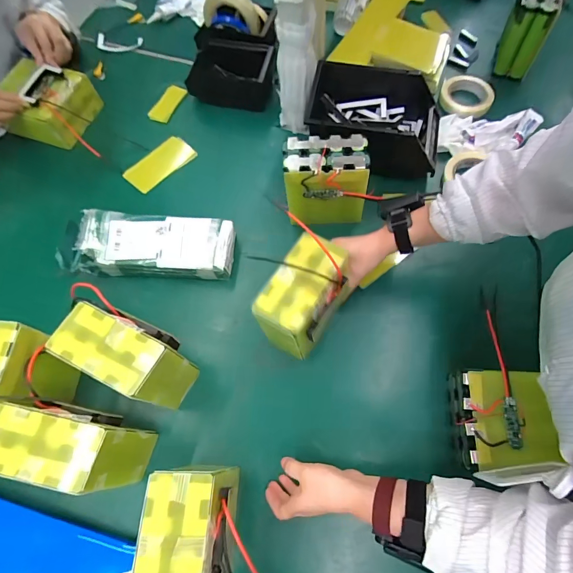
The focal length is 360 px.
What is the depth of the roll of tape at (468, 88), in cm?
81.4
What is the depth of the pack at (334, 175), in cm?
62.7
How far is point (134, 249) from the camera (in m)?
0.611
